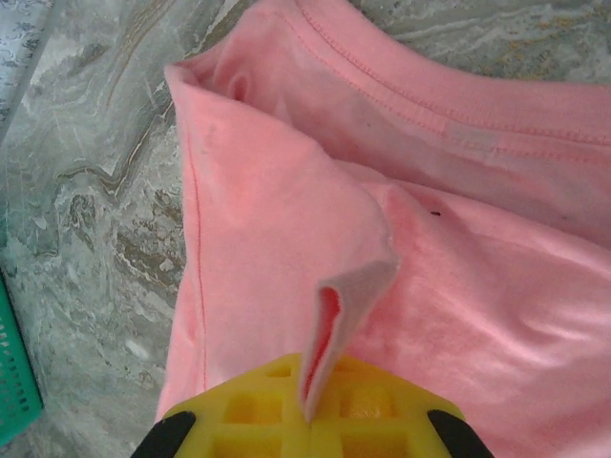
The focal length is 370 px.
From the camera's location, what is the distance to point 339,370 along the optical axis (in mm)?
80

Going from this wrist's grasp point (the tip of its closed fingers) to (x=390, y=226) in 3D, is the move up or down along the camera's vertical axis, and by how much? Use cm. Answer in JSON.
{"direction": "up", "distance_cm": 3.6}

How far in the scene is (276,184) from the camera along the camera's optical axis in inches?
6.46

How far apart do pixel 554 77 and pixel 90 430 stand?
49.7 centimetres

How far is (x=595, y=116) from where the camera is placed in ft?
0.351

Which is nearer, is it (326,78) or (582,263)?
(582,263)

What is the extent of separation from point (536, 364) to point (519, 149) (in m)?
0.073

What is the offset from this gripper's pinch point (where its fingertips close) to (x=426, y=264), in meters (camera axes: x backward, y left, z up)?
(-0.042, -0.042, 0.023)

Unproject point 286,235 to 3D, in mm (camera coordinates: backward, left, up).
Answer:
(-168, 9, -3)

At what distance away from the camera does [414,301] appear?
142 mm

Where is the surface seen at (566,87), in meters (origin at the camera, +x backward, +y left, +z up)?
(-0.110, -0.077, 0.042)

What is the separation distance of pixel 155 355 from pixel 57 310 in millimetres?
180

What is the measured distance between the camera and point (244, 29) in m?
0.163

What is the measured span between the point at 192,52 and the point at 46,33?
18.1cm

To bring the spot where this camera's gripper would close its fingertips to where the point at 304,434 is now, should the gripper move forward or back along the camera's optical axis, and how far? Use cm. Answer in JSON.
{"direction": "back", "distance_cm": 3.5}

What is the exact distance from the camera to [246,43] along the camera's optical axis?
0.165 metres

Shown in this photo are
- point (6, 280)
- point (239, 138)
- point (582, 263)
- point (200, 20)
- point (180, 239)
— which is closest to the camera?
point (582, 263)

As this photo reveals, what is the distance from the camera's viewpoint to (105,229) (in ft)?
0.965

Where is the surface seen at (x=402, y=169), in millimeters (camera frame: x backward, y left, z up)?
(-144, -37, 23)

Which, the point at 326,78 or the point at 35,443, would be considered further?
the point at 35,443

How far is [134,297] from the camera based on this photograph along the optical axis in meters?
0.286

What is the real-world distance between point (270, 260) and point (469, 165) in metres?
0.095

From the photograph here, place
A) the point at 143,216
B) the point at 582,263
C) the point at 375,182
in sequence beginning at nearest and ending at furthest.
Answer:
1. the point at 582,263
2. the point at 375,182
3. the point at 143,216

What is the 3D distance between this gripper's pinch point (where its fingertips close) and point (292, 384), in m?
0.020

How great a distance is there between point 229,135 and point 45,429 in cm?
55.5

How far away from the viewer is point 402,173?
14.4 cm

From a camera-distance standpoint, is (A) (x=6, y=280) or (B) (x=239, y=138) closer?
(B) (x=239, y=138)
